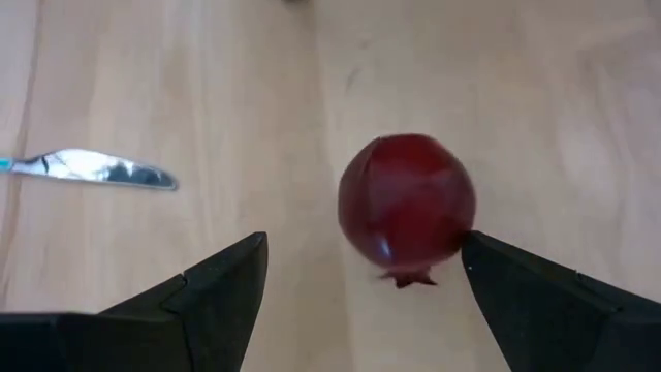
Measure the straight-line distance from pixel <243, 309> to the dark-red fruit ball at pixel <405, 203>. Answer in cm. 5.7
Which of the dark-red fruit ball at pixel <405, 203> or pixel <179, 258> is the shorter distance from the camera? dark-red fruit ball at pixel <405, 203>
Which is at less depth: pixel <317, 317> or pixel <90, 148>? pixel <317, 317>
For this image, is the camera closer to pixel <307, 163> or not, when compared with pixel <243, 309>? Nope
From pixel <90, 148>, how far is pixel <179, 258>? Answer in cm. 9.1
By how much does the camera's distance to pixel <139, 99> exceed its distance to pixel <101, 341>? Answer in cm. 15.0
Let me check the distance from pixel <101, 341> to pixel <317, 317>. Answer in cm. 10.9
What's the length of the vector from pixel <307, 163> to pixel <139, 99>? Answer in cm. 11.2
